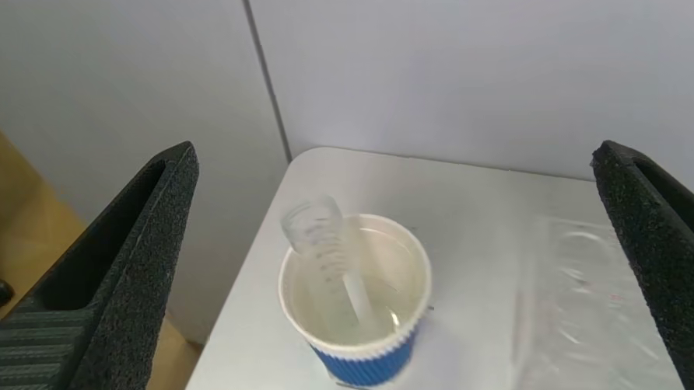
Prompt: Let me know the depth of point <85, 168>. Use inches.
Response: Point <85, 168> sits about 26.9 in away.

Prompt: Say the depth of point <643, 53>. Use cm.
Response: I'd say 30.1 cm.

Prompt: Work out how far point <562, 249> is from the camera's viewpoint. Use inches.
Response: I'd estimate 14.2 in.

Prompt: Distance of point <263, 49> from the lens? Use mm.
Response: It's 389 mm away.

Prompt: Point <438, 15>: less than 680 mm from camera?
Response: Yes.

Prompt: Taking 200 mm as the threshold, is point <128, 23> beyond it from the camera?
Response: Yes.

